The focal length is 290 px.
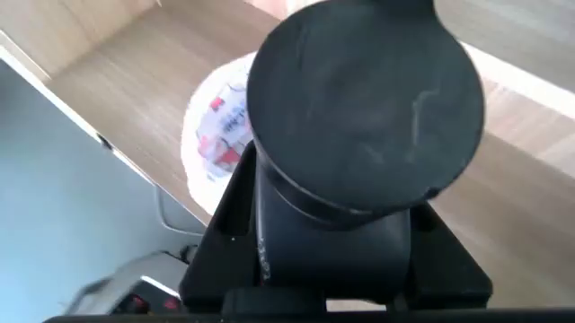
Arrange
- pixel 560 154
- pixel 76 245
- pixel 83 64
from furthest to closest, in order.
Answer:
pixel 76 245 > pixel 83 64 > pixel 560 154

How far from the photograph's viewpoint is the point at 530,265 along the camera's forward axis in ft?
1.66

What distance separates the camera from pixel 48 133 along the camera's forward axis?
1.32m

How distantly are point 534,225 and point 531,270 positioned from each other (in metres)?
0.09

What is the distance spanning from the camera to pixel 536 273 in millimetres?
501

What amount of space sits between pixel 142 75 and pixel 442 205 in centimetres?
65.3

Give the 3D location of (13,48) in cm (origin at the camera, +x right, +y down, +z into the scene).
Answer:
(-56.4, -23.6, 59.6)

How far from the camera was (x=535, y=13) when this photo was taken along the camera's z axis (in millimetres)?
393

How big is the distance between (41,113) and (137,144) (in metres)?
1.21

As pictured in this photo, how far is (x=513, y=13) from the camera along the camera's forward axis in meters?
0.39

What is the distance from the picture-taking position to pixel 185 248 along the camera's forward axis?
113.4 cm

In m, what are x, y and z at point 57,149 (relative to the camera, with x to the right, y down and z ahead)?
(-1.021, -0.058, 1.292)

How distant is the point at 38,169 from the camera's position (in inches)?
49.14

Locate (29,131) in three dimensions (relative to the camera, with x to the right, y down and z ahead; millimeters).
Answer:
(-1175, -142, 1319)

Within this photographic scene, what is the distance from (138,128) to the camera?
56.3 centimetres

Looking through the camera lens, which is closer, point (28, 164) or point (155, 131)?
point (155, 131)

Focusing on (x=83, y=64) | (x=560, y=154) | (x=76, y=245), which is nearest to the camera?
(x=560, y=154)

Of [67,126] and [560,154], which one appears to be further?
[67,126]

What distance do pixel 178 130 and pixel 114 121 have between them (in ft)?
0.41

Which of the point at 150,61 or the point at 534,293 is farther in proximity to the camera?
the point at 150,61

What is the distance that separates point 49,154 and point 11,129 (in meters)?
0.24

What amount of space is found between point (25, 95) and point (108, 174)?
24.95 inches

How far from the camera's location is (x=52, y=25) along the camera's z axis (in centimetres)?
62.4
